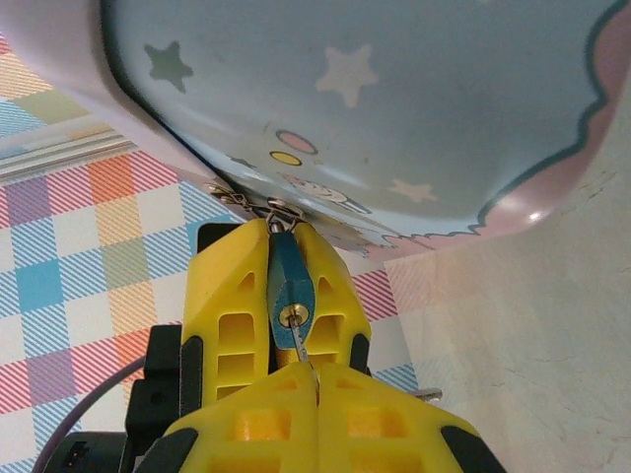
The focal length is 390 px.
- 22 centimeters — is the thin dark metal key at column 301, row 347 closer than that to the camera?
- Yes.
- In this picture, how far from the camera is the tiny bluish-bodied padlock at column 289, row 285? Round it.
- Roughly 10 centimeters from the viewpoint.
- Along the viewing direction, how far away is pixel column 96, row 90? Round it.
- 7 centimeters or so.
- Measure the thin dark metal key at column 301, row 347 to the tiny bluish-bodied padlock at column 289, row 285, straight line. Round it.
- Roughly 2 centimeters in a straight line.
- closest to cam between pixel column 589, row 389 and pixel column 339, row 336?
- I'd say pixel column 339, row 336.
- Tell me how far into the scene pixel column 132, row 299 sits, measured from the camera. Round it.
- Looks like 73 centimeters.
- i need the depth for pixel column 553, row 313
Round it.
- Pixel column 553, row 313 sits about 18 centimeters away.
